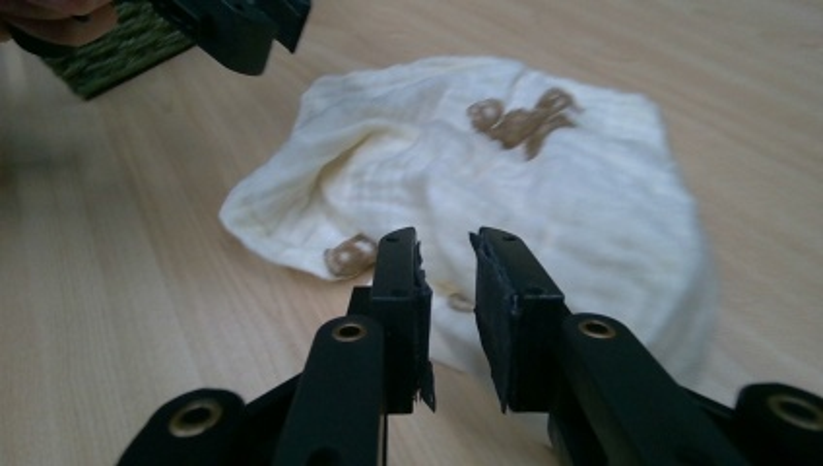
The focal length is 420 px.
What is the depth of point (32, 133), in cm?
29.8
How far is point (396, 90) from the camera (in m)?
0.236
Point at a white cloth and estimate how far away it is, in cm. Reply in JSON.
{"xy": [385, 166], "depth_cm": 19.9}
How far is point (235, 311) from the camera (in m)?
0.186
